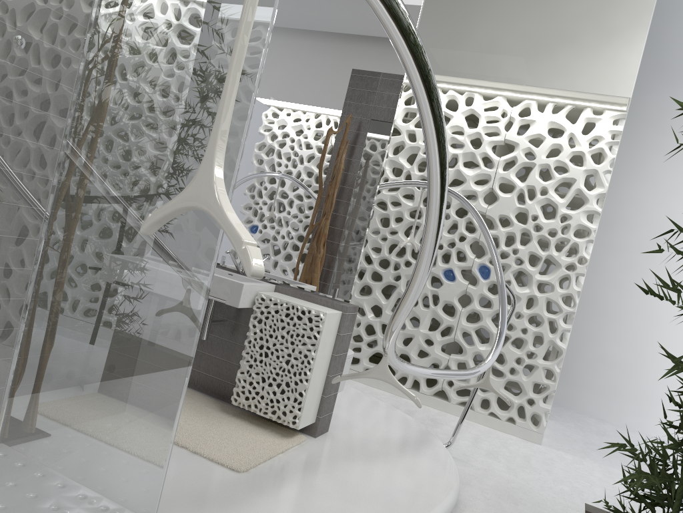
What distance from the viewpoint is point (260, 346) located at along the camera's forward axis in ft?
12.4

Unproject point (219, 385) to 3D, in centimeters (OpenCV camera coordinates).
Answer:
(-82, 87, 397)

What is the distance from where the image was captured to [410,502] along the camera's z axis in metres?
3.08

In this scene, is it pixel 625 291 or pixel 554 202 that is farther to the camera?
pixel 625 291

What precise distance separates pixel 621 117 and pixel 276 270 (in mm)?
3545

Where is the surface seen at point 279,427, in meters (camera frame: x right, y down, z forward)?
(-0.38, 1.06, 3.68)

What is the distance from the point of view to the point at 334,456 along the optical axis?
3.46 m

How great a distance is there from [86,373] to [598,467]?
4731 millimetres

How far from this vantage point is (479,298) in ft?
18.8

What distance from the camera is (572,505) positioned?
4.05 metres

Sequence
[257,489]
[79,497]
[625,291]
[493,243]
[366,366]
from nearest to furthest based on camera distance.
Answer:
[79,497], [257,489], [493,243], [366,366], [625,291]

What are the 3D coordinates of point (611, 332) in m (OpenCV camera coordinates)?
(3.33, 0.94, 7.30)

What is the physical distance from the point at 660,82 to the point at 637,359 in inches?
134

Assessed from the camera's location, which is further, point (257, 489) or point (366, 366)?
point (366, 366)

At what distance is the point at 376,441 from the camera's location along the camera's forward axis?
3920 mm

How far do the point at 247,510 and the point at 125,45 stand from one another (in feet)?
6.39

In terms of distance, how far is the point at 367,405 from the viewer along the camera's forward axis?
4750 millimetres

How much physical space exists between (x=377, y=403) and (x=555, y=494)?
148cm

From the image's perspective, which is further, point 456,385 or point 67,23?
point 456,385

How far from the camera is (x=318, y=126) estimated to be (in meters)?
3.96

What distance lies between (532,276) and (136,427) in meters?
4.29

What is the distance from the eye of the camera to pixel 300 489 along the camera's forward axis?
9.56 feet

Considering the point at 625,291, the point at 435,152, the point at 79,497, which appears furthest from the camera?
the point at 625,291
